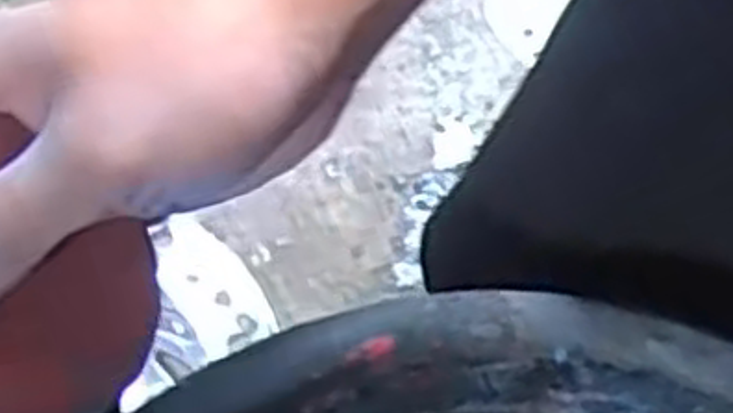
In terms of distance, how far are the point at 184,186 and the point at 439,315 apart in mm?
100

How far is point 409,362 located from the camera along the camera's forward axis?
36.7cm

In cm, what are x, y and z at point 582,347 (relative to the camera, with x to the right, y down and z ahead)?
(6.2, 4.0, 36.5)

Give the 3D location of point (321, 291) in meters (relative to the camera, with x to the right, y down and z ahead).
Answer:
(-0.024, 0.045, 0.648)

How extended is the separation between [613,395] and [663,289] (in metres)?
0.05

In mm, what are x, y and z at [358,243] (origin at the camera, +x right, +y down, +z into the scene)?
(-5, 20, 660)

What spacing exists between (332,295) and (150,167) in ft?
1.20

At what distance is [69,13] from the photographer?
0.30 m

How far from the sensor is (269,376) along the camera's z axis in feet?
1.17

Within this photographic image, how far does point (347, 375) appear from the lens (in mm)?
363

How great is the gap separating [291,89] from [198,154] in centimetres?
2.9

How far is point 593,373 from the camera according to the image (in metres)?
0.37

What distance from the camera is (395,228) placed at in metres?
0.67

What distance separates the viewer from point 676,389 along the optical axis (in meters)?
0.37

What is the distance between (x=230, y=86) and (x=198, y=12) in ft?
0.07

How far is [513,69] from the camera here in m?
0.72

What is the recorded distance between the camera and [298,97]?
306mm
